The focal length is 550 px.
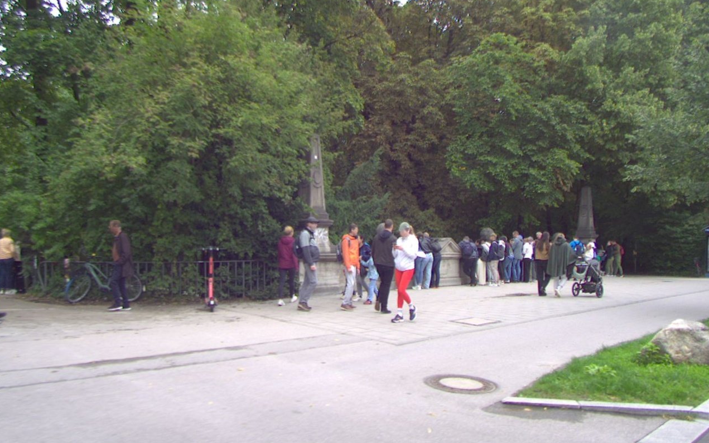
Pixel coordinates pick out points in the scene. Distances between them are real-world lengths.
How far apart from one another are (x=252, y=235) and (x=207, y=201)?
133cm

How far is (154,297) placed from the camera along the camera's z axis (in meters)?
12.1

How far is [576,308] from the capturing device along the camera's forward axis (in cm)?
1219

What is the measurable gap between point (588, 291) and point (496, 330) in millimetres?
8951

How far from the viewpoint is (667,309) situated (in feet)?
42.2

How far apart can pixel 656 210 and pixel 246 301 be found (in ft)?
94.4

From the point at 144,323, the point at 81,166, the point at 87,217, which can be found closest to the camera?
the point at 144,323

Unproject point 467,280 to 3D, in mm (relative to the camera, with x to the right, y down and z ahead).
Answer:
(3851, 1989, 19606)

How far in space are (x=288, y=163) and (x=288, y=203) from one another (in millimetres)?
1831

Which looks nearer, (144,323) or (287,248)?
(144,323)

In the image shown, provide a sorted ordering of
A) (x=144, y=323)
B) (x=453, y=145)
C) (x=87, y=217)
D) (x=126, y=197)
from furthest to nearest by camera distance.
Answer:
(x=453, y=145), (x=87, y=217), (x=126, y=197), (x=144, y=323)

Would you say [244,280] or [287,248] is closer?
[287,248]

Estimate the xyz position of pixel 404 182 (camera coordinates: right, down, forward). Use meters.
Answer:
(2.66, -2.01, 30.72)

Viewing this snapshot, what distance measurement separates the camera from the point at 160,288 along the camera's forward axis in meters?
12.2

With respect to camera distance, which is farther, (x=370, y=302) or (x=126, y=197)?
(x=370, y=302)

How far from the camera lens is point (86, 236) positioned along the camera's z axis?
12.3m

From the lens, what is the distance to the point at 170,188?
11.1 meters

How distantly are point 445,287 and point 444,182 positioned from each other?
12.7 meters

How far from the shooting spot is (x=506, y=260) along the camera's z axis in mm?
20874

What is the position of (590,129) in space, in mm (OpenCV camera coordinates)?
(10462, -3945, 26400)

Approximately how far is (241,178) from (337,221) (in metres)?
4.38

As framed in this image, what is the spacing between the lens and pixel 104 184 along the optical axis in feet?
39.0

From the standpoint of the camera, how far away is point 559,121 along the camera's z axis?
24858 millimetres
